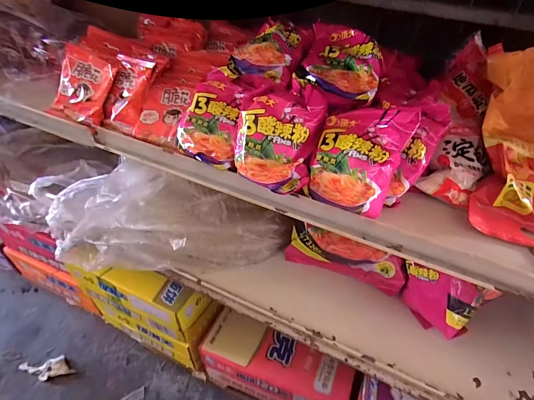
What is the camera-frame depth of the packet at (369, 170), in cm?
40.4
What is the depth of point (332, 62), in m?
0.439
